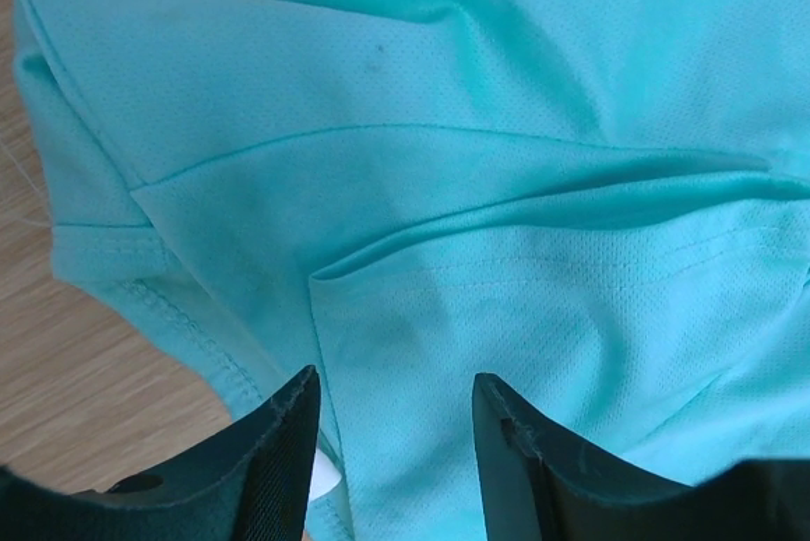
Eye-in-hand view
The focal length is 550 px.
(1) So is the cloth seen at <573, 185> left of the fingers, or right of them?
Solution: right
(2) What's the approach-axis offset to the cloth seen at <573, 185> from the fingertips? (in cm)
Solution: approx. 5.3 centimeters
